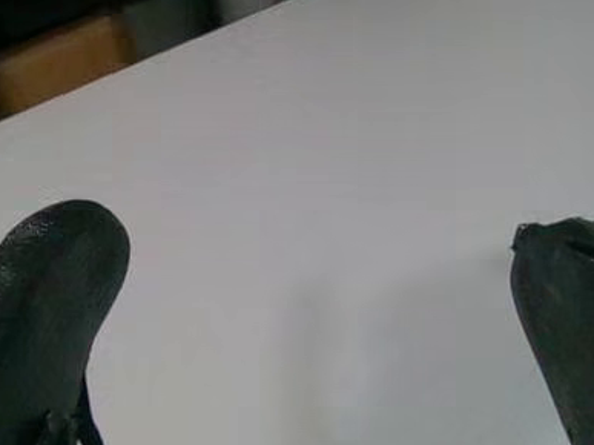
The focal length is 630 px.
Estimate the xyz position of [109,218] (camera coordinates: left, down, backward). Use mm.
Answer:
(27, 0, -91)

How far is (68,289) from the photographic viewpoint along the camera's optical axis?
78 millimetres

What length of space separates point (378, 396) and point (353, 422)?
0.02 metres

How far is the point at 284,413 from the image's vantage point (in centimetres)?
25.6

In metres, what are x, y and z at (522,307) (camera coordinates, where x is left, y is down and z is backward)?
(-0.035, 0.013, -0.101)

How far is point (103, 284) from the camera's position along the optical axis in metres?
0.09

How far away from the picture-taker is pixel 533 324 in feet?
0.32

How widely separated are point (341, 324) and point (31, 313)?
234mm

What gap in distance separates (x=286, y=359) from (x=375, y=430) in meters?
0.05

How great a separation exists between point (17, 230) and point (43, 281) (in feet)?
0.04

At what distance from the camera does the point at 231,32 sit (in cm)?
76.8

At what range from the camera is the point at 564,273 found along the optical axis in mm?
88

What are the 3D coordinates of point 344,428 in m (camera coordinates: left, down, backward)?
(-0.018, 0.079, -0.247)

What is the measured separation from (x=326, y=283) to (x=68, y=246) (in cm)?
24.5

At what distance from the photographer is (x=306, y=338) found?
0.29 metres

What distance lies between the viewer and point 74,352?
80 mm

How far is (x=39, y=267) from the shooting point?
0.243 feet
